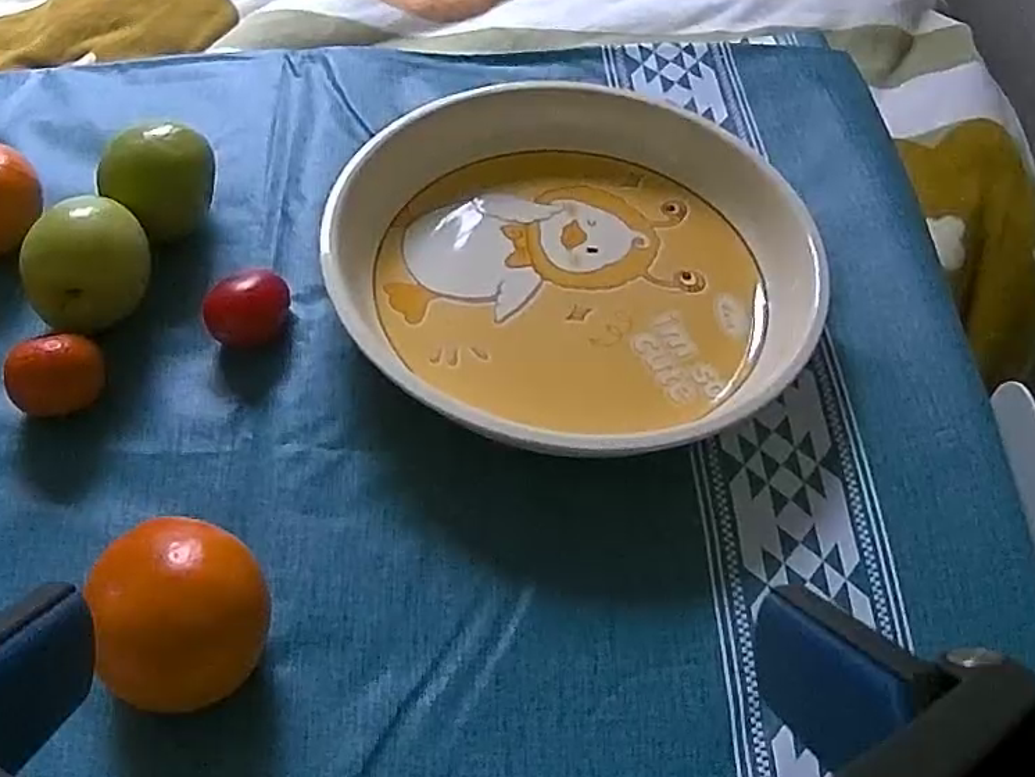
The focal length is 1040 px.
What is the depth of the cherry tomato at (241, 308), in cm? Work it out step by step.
Actual size ≈ 3.3 cm
Opposite edges: (203, 308), (289, 308)
Size in the image = 289 - 203 = 86 px
Distance = focal length · actual size / size in the image = 1040 · 3.3 / 86 = 39.9 cm
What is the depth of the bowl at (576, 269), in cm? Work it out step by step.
Actual size ≈ 19.7 cm
Opposite edges: (322, 269), (826, 269)
Size in the image = 826 - 322 = 504 px
Distance = focal length · actual size / size in the image = 1040 · 19.7 / 504 = 40.7 cm
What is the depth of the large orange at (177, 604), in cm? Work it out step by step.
Actual size ≈ 5.8 cm
Opposite edges: (163, 518), (195, 710)
Size in the image = √((195 - 163)² + (710 - 518)²) = 195 px
Distance = focal length · actual size / size in the image = 1040 · 5.8 / 195 = 30.9 cm
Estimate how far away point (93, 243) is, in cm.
38.3
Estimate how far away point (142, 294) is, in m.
0.40
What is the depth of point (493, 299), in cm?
41.3
